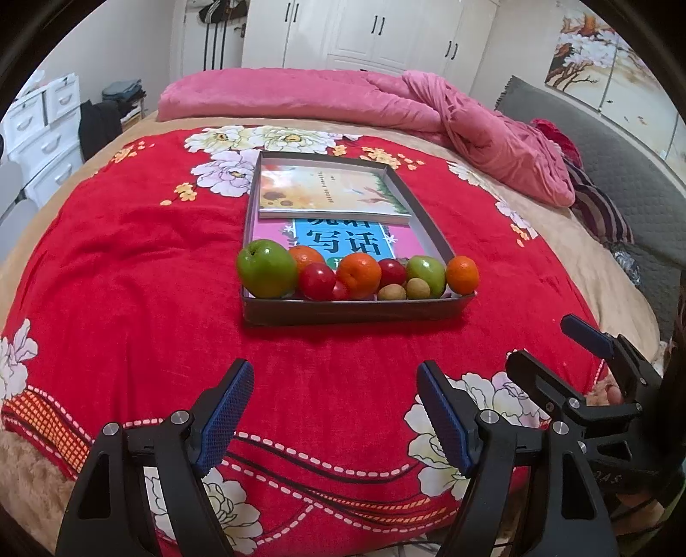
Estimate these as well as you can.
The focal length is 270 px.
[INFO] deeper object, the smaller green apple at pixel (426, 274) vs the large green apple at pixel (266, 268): smaller green apple
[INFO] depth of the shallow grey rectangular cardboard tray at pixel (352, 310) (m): 0.22
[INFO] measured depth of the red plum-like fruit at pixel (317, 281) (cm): 19
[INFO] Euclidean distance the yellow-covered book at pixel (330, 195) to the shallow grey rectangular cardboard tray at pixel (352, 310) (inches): 8
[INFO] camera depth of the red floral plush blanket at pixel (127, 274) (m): 0.21
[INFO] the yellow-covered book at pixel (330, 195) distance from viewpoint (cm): 34
